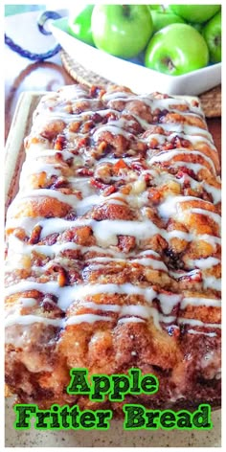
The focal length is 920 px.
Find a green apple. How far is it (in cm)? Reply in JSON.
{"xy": [176, 50], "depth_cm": 111.0}
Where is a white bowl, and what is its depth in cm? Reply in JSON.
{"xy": [132, 69], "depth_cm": 112.0}
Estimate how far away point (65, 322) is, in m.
0.739
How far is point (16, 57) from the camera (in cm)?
123.9
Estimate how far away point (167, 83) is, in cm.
109.8
